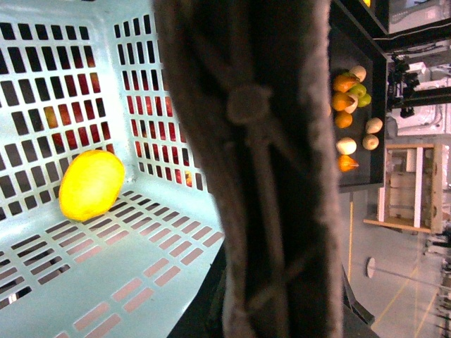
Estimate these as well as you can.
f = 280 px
Looking through the camera, the lemon is about 28.7 cm away.
The basket lies at roughly 22.8 cm from the camera.
Edge to edge, the lemon spans 5.8 cm.
